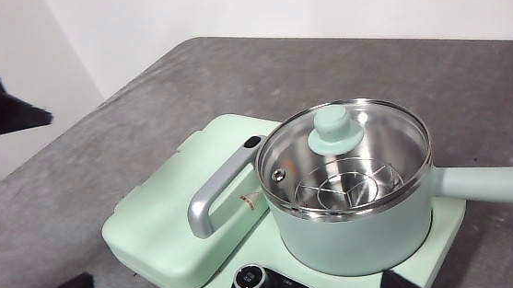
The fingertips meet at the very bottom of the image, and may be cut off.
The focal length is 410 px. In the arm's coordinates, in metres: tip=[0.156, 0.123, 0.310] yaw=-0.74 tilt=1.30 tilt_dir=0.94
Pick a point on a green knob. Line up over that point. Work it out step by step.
Green knob: at (335, 129)
Spot straight below the gripper: below the picture
Error right in the picture: about 0.050 m
Error up in the picture: about 0.219 m
Picture right, in the arm's axes = (cos(yaw), sin(yaw)) = (cos(-0.74), sin(-0.74)) = (0.738, -0.674)
Picture up, in the arm's axes = (-sin(yaw), cos(yaw)) = (0.674, 0.738)
Move = error right * picture right + error up * picture up = 0.050 * (0.738, -0.674) + 0.219 * (0.674, 0.738) = (0.185, 0.128) m
Target = tip + move = (0.156, 0.123) + (0.185, 0.128) = (0.341, 0.251) m
Length of the move = sqrt(0.185^2 + 0.128^2) = 0.225 m
Lined up before the move (within 0.02 m)? 0.225 >= 0.02, so no
